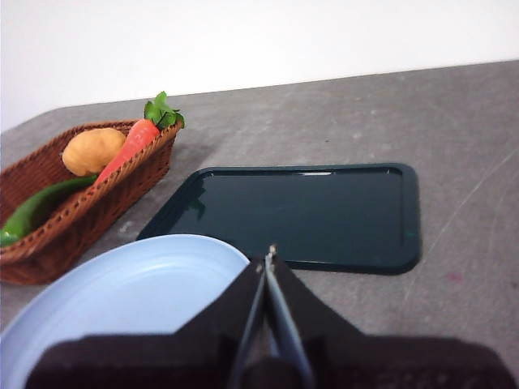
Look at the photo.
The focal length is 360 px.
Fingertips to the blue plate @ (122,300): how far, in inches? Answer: 9.1 in.
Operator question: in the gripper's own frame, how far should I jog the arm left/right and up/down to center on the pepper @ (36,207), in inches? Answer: The alignment correction needed for the pepper @ (36,207) in the gripper frame is 10.0 in left and 3.5 in down.
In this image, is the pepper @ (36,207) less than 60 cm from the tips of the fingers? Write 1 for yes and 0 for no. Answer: 1
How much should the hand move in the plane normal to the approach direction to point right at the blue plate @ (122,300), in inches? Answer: It's 4.8 in left and 4.9 in down in the gripper's frame.
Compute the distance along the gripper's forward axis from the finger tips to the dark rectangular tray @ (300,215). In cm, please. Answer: Close to 22.0 cm.
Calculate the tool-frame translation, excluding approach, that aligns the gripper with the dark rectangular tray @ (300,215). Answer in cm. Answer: Move 3.3 cm right and 7.8 cm down.
